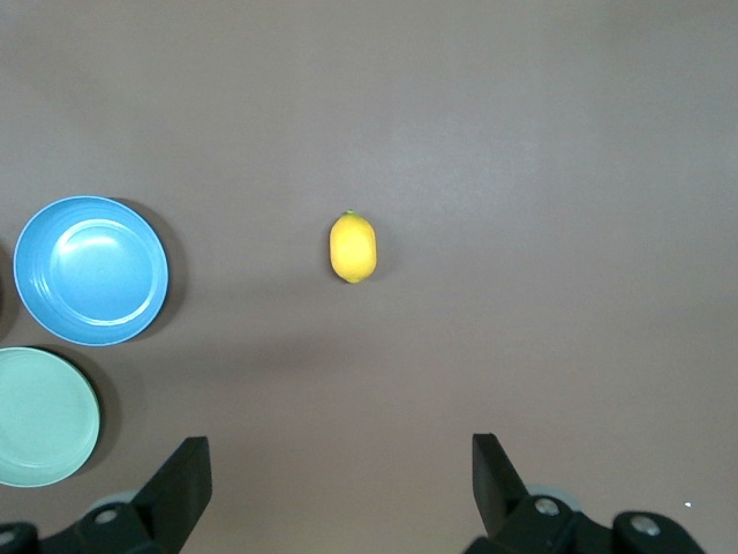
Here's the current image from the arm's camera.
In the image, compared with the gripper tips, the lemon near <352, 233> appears higher.
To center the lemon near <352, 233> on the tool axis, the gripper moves 10 mm to the left and 70 mm up.
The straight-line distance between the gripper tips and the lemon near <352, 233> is 401 mm.
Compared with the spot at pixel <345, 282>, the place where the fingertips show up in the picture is lower.
